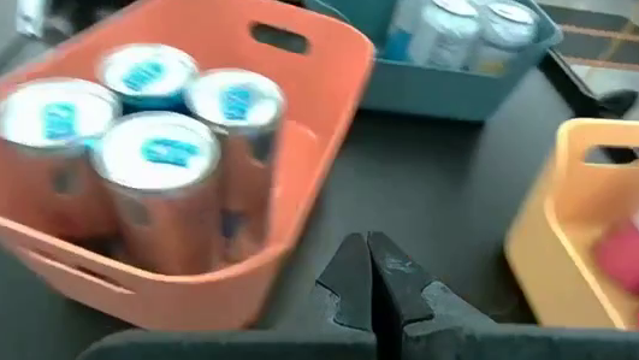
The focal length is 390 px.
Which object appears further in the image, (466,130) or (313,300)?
(466,130)

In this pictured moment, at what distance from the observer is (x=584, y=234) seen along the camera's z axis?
1.219 feet

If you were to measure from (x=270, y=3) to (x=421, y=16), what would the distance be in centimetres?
16.9

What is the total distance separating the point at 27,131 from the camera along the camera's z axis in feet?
0.580

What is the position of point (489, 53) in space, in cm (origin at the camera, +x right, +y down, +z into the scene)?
(18.0, -13.4, 41.7)

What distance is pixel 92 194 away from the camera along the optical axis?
199 mm

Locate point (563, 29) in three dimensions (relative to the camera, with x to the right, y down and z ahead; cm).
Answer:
(185.9, -114.5, 298.2)

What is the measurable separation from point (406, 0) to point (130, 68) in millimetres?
352

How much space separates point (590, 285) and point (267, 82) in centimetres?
23.8

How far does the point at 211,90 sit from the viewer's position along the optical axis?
21.9 cm

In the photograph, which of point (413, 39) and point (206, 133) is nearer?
point (206, 133)

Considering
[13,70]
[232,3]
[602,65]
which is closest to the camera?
[232,3]

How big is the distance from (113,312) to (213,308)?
8.8 centimetres

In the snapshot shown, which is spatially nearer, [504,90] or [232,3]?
[232,3]

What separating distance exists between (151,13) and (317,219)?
8.84 inches

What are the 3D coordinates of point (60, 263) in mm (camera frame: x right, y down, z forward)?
(-120, 39, 180)

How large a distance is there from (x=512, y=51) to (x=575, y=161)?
0.155 metres

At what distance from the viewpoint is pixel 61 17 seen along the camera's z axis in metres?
0.500

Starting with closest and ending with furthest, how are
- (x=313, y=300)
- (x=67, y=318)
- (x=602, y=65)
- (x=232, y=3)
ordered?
(x=313, y=300), (x=67, y=318), (x=232, y=3), (x=602, y=65)

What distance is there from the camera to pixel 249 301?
0.209 meters

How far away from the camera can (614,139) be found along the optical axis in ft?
1.011

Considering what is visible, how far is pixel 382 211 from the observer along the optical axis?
1.188 feet

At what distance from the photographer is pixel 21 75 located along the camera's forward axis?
231 millimetres
